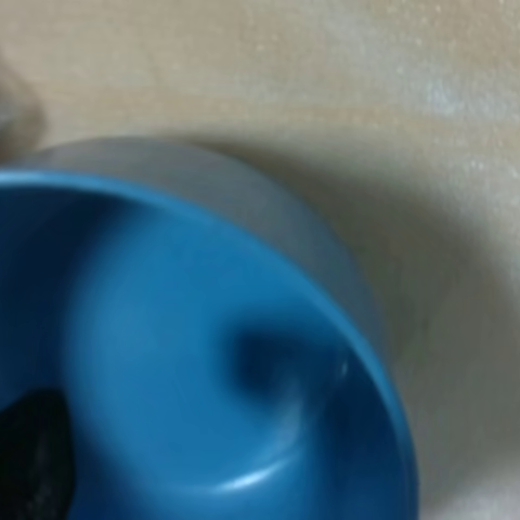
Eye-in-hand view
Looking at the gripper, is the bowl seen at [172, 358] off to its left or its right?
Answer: Left.
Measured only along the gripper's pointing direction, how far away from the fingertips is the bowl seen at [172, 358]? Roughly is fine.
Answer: ~5 centimeters.
